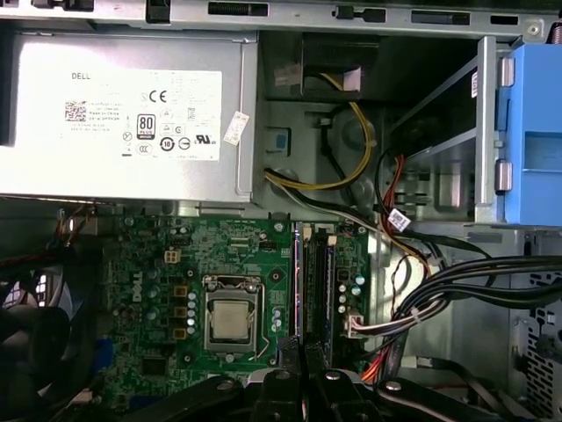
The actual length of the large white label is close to 8 cm.
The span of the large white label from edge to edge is 4 cm.
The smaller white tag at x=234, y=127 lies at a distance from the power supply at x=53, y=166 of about 9 cm.
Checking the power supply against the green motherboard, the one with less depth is the power supply.
